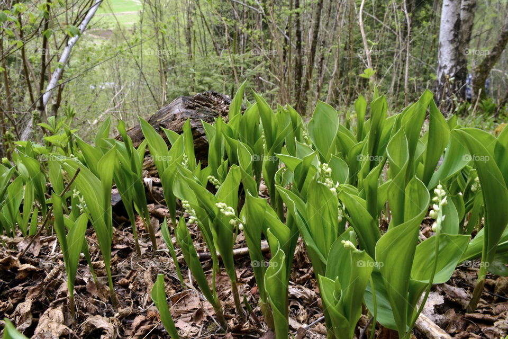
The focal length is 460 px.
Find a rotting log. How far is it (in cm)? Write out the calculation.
Position in the image: (178, 119)
Opposite edges: (136, 146), (228, 98)
Size in pixels = sqrt((228 - 136)**2 + (146 - 98)**2) = 104 px
Physical size ~ 27.0 cm
Depth = focal length * physical size / size in pixels = 460 * 27.0 / 104 = 119.4 cm
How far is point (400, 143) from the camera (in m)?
0.575
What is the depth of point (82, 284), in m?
0.769
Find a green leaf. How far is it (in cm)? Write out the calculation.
Position in the image: (324, 128)
Opposite edges: (324, 102), (324, 158)
Size in pixels = 158 - 102 = 56 px
Physical size ~ 9.1 cm
Depth = focal length * physical size / size in pixels = 460 * 9.1 / 56 = 74.8 cm
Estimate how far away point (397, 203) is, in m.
0.555
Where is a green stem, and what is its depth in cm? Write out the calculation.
Position in the image: (479, 283)
Opposite edges: (472, 311), (486, 236)
Size in pixels = sqrt((486 - 472)**2 + (311 - 236)**2) = 76 px
Physical size ~ 10.1 cm
Depth = focal length * physical size / size in pixels = 460 * 10.1 / 76 = 61.1 cm
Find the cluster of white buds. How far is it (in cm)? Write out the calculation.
Position in the image: (438, 207)
Opposite edges: (435, 231), (440, 184)
Size in pixels = sqrt((440 - 435)**2 + (231 - 184)**2) = 47 px
Physical size ~ 4.5 cm
Depth = focal length * physical size / size in pixels = 460 * 4.5 / 47 = 44.0 cm
